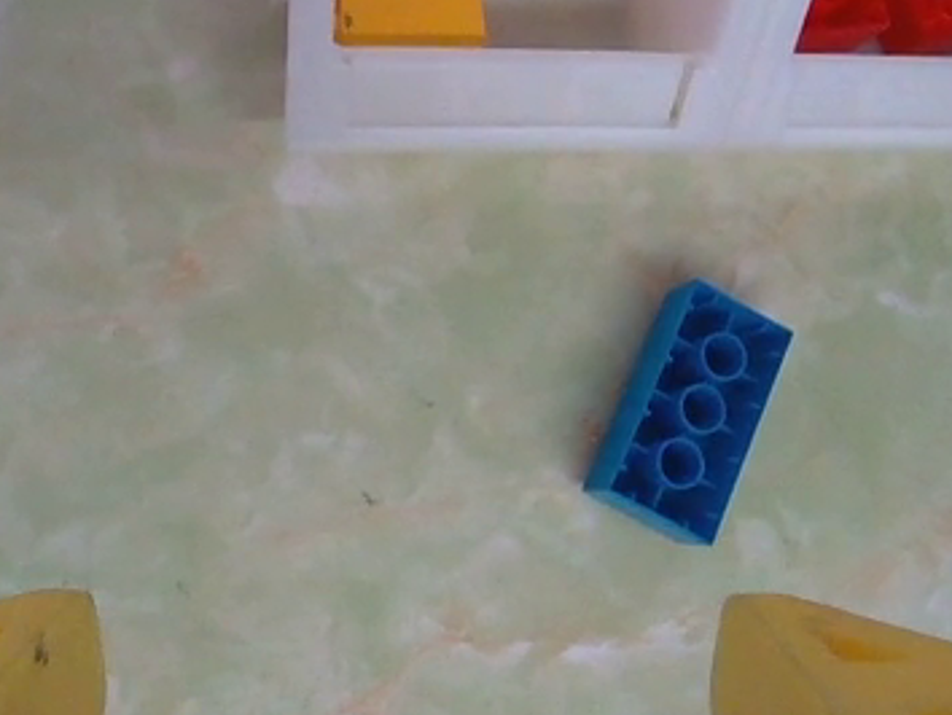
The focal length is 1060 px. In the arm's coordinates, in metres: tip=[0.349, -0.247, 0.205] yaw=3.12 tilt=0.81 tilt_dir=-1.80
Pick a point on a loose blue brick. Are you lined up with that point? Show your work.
Loose blue brick: pixel (689, 409)
Spot straight below the gripper: (256, 560)
Offset right in the image ≈ 0.116 m
Offset up in the image ≈ 0.041 m
Image right, in the arm's axes = (cos(yaw), sin(yaw)) = (cos(3.12), sin(3.12)) = (-1.000, 0.022)
Image up, in the arm's axes = (-sin(yaw), cos(yaw)) = (-0.022, -1.000)
Move = offset right × image right + offset up × image up = 0.116 × (-1.000, 0.022) + 0.041 × (-0.022, -1.000) = (-0.117, -0.038) m
Goal = tip + move = (0.349, -0.247) + (-0.117, -0.038) = (0.232, -0.285) m
Length of the move = √((-0.117)² + (-0.038)²) = 0.123 m
Lined up (within 0.02 m)? 0.123 ≥ 0.02, so no
